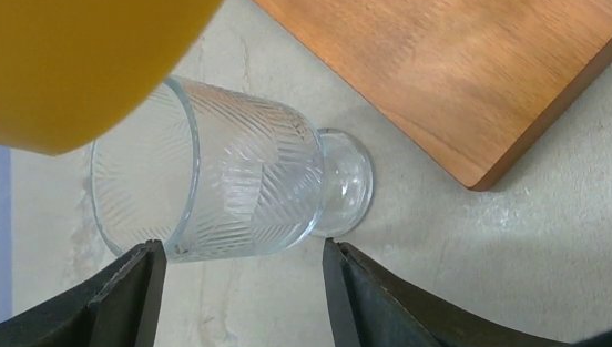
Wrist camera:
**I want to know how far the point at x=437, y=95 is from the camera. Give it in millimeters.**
198

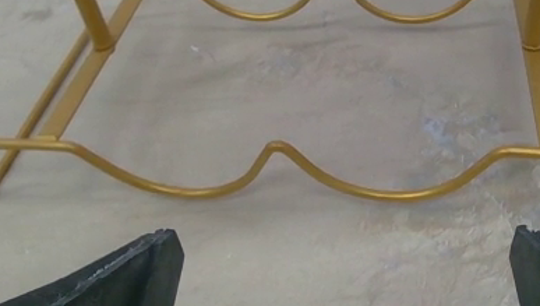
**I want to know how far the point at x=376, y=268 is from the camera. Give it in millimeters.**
275

